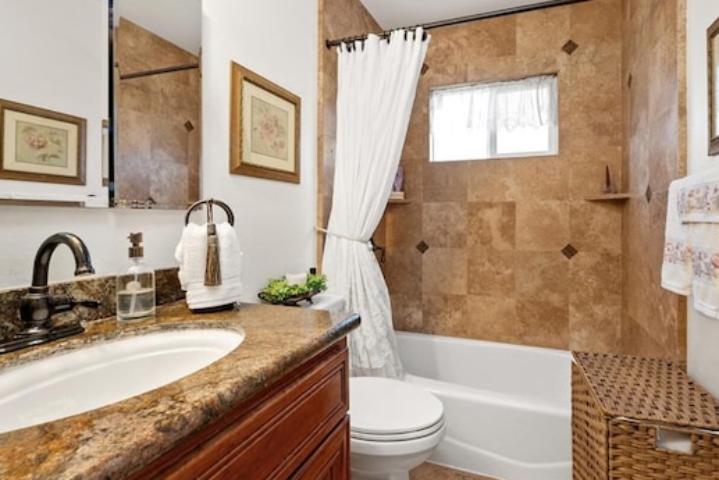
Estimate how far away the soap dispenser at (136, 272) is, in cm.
92.9
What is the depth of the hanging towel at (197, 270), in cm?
100.7
